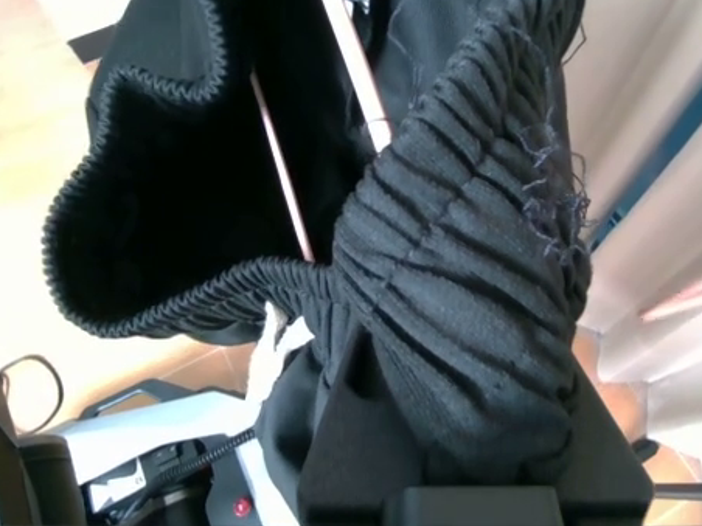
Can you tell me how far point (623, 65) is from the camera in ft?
2.273

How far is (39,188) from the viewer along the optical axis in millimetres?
1471

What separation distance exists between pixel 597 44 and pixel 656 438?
0.883m

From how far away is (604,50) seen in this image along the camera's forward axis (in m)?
0.703

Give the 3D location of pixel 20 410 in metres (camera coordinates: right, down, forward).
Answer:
(-0.746, 0.336, 1.212)

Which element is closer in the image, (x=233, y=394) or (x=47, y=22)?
(x=233, y=394)

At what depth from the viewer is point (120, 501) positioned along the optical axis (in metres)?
0.927

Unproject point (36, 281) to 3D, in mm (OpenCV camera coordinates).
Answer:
(-791, 47, 1349)

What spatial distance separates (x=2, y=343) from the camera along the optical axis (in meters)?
1.285

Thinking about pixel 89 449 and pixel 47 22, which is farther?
pixel 47 22

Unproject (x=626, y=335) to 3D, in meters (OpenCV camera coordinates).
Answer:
(0.607, 0.161, 1.039)

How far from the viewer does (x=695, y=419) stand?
3.132ft

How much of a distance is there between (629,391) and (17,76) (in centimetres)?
197.0

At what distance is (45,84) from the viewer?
1.622 metres

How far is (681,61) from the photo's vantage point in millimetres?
579

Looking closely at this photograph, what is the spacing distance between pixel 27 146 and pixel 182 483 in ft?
3.737

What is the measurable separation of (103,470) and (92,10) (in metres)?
1.339

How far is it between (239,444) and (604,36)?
0.889m

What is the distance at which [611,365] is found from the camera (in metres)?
1.113

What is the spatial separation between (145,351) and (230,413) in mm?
432

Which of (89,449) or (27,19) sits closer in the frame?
(89,449)
